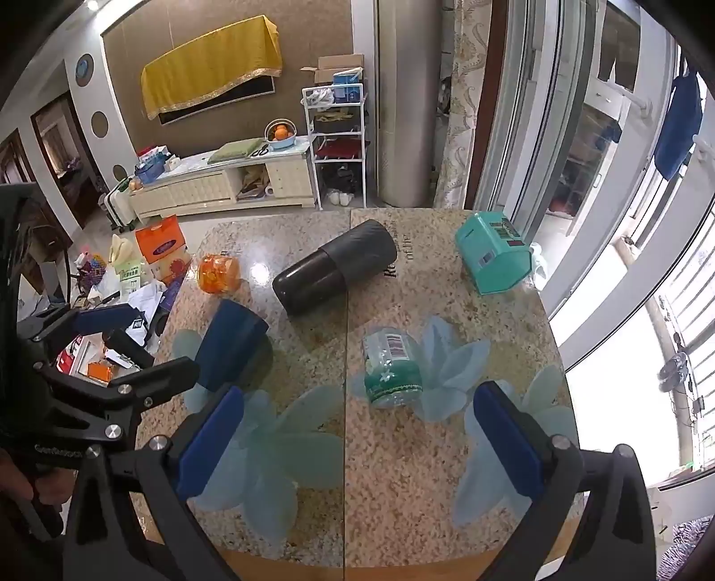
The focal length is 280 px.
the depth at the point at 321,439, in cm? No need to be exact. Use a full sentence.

Relative to the camera, the point at 321,439 sits at a depth of 30 centimetres.

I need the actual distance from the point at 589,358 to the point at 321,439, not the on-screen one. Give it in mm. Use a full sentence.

The vector from the point at 589,358 to the point at 321,439 has a length of 779 millimetres.

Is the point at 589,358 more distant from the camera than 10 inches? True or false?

true

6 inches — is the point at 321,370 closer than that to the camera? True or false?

false

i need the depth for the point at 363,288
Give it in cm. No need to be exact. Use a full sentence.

The range from the camera to the point at 363,288 is 42 centimetres.

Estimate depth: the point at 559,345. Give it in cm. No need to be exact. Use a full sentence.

The point at 559,345 has a depth from the camera of 74 centimetres.

